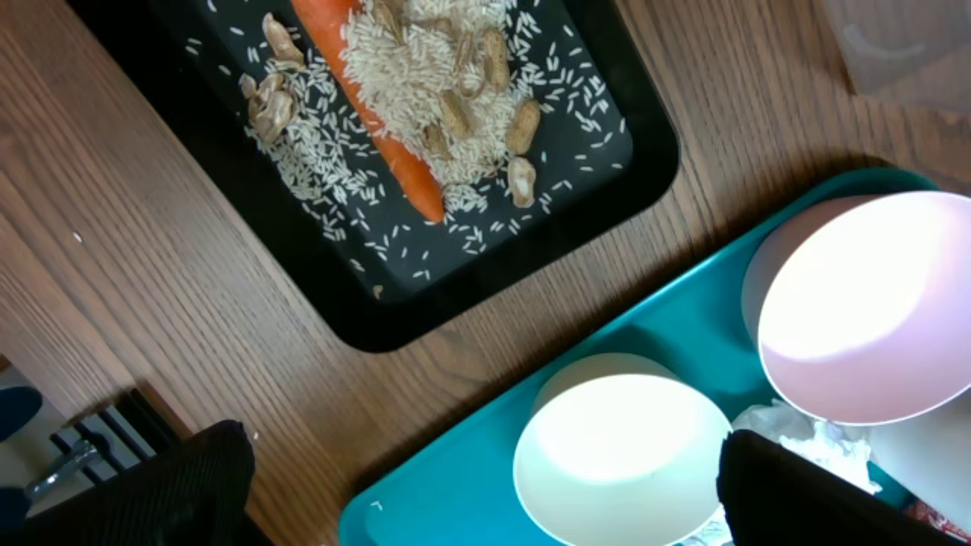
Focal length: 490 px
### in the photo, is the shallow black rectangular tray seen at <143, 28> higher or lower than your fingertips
higher

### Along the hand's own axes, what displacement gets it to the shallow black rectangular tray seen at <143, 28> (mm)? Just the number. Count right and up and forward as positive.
-164, 75, 189

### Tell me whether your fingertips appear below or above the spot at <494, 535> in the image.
above

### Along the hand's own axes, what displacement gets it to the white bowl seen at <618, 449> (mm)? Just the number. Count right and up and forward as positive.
83, -162, 158

